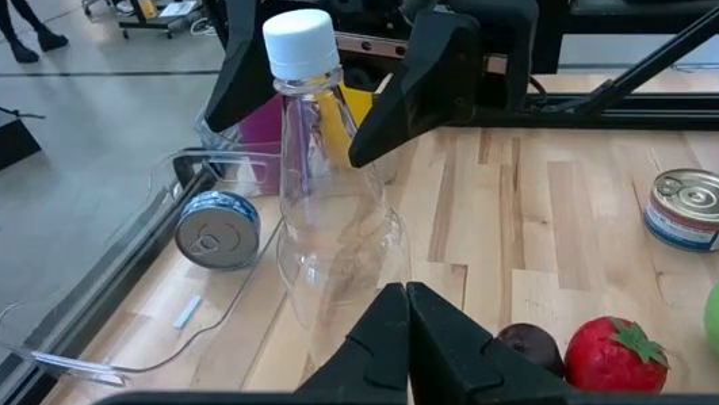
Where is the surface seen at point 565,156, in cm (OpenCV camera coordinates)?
(27.0, -6.0, 57.3)

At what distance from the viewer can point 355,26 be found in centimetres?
24.4

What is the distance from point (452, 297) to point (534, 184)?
0.670 ft

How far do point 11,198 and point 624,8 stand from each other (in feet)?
9.218

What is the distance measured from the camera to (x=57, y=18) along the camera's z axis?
15.911 ft

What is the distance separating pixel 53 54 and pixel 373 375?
5.115 metres

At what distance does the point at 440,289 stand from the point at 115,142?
2.752m

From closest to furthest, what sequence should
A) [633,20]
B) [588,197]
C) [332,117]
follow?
1. [332,117]
2. [588,197]
3. [633,20]

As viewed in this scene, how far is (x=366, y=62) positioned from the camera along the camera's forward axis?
0.258 meters

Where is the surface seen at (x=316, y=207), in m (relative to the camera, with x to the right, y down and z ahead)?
(-0.022, 0.003, 0.224)

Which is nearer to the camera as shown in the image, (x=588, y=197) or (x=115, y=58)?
(x=588, y=197)

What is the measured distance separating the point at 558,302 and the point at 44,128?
3481 mm

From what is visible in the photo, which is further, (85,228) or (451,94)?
(85,228)

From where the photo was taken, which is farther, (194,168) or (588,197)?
(194,168)

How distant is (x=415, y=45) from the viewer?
0.202 meters

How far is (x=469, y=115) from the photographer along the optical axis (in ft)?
0.754

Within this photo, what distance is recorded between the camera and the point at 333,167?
21.6cm

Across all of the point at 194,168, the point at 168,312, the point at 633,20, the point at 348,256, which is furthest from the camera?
the point at 633,20

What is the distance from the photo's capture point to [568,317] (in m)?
0.387

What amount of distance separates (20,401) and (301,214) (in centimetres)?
34.5

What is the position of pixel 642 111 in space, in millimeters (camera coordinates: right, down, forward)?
(391, -125, 601)

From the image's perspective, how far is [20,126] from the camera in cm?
263.1

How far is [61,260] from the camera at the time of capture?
1889 millimetres
